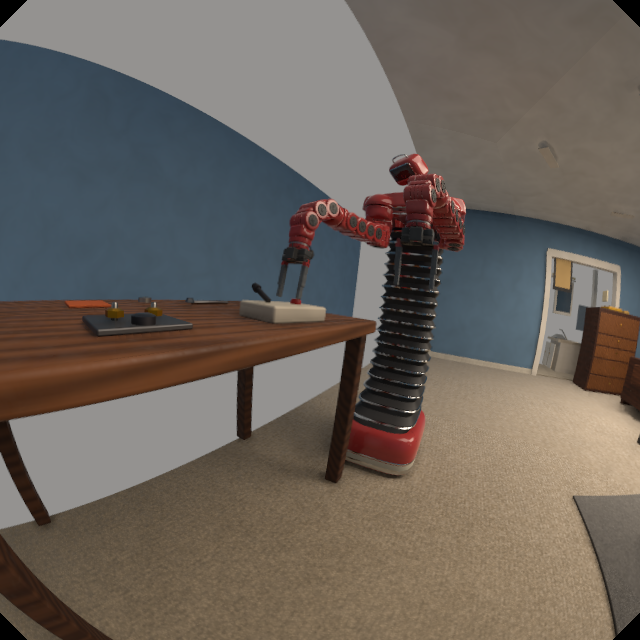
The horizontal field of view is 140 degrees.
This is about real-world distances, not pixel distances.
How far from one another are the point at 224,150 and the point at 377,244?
2.44 m

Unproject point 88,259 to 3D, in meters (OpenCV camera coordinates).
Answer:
(-1.821, -0.476, 1.446)

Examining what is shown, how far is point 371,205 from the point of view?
1.20 m

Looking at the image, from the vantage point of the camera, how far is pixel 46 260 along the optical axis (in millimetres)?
1119

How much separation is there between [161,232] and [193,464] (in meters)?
1.99

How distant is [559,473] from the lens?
36.38 inches

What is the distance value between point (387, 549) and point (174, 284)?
8.455ft

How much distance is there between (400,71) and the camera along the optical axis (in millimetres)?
1299

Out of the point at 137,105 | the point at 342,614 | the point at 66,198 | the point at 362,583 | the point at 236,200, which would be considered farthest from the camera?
the point at 236,200

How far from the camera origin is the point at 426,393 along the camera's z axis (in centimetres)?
241.8

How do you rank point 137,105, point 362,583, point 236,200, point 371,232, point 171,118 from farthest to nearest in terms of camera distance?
point 236,200, point 171,118, point 137,105, point 371,232, point 362,583

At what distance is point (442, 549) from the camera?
25.02 inches

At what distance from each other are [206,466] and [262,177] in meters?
3.23

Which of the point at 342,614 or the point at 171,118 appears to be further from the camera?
the point at 171,118

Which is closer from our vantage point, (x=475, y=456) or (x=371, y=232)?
(x=371, y=232)

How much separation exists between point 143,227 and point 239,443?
1.94 metres

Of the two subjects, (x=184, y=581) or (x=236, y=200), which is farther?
(x=236, y=200)

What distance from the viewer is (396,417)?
122.6cm

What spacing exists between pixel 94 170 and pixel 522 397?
4760 millimetres

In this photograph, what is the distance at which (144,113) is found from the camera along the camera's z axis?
4.731 ft

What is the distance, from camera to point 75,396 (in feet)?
0.57

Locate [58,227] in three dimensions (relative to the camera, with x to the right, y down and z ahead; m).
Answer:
(-1.942, -0.687, 1.150)

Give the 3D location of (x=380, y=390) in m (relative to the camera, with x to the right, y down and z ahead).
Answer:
(0.322, 0.375, 1.331)
